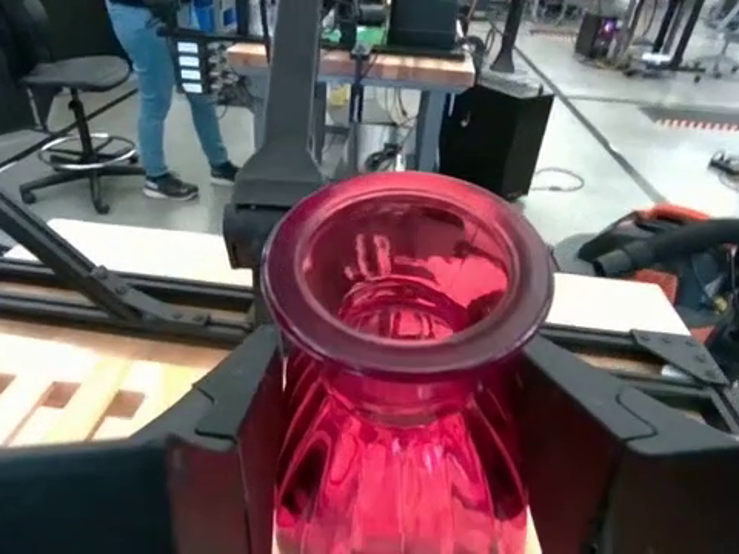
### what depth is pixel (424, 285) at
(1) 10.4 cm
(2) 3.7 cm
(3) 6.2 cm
1

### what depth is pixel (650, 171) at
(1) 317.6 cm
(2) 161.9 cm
1

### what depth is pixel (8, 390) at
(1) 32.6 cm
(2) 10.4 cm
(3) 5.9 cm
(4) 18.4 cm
4

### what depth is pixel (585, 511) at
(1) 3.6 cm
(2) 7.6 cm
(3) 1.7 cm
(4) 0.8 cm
2

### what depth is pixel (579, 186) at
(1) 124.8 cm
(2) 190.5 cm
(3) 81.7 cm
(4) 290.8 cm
4

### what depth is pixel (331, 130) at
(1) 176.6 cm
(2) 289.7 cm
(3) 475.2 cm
2

